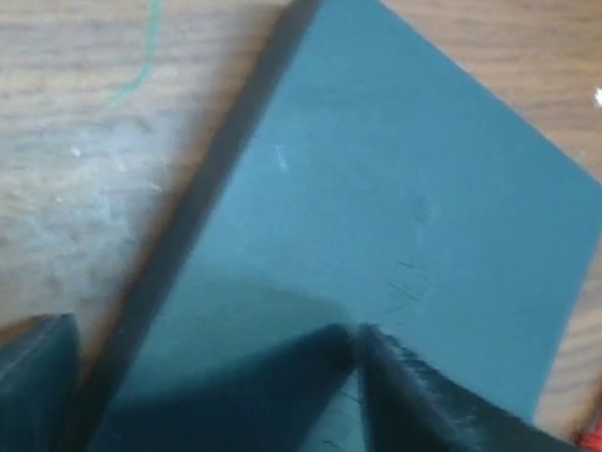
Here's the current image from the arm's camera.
1. What is the distance between the camera and the spot at pixel column 159, row 207?
16.0 cm
2. What is the distance between the camera and the spot at pixel column 208, row 319?
13.7 cm
3. What is the distance between the camera and the spot at pixel column 181, row 91?
16.4 cm
4. What is the distance between the camera and the spot at pixel column 141, row 158?
15.9 cm
5. What is the distance between the camera and the spot at pixel column 264, row 367?
14.2 cm
6. What is the distance between the camera and the spot at pixel column 319, row 169?
14.9 cm
